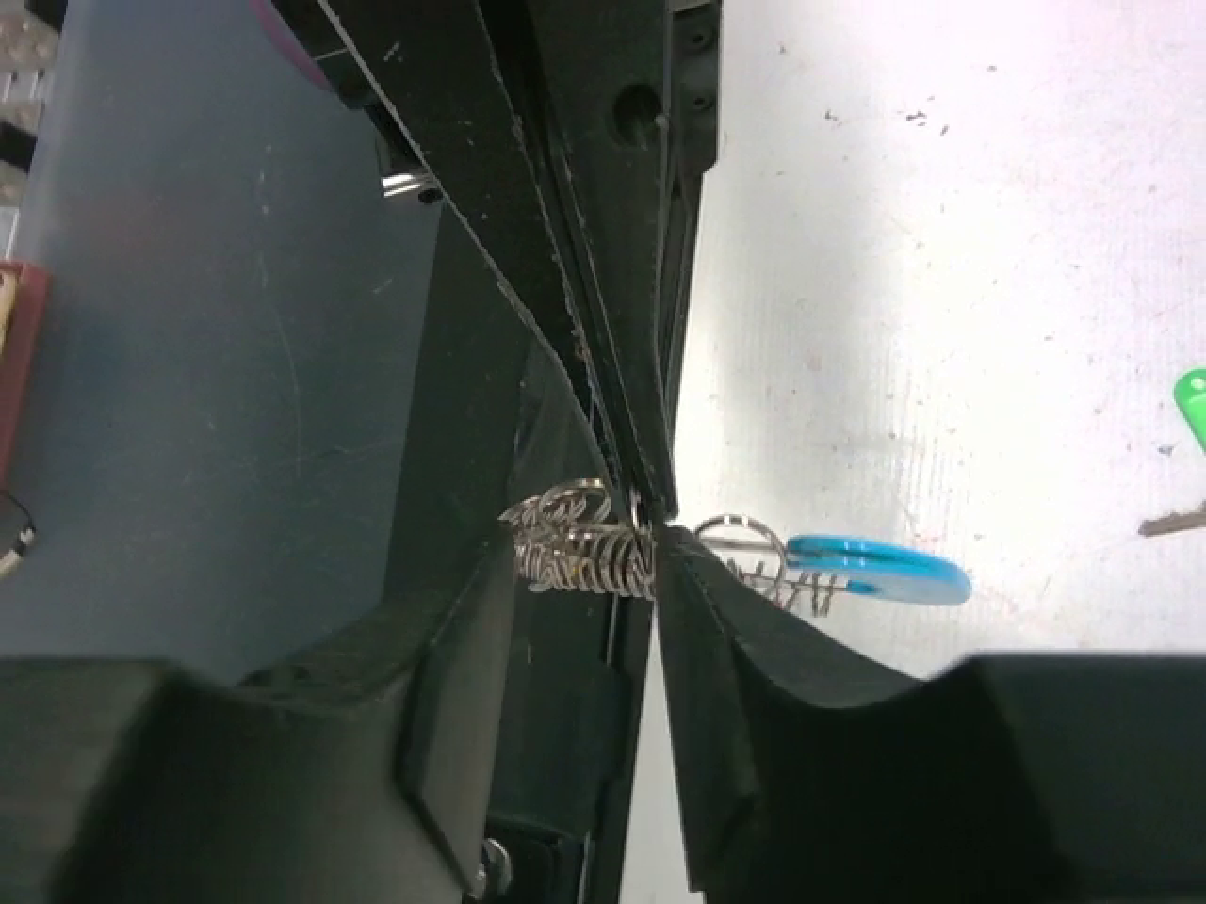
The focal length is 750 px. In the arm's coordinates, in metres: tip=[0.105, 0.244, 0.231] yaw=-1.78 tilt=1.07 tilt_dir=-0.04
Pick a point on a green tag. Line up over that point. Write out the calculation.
Green tag: pixel (1191, 387)
Spot straight below the gripper: (609, 546)
Offset right in the picture ≈ 0.206 m
Offset up in the picture ≈ 0.076 m
Picture right, in the arm's axes = (cos(yaw), sin(yaw)) = (cos(-1.78), sin(-1.78)) = (-0.208, -0.978)
Picture up, in the arm's axes = (-sin(yaw), cos(yaw)) = (0.978, -0.208)
Move = offset right · picture right + offset up · picture up = 0.206 · (-0.208, -0.978) + 0.076 · (0.978, -0.208) = (0.031, -0.217) m
Target = tip + move = (0.105, 0.244) + (0.031, -0.217) = (0.136, 0.027) m
Length of the move = √(0.031² + (-0.217)²) = 0.219 m
Lined up already (within 0.02 m)? 0.219 ≥ 0.02, so no
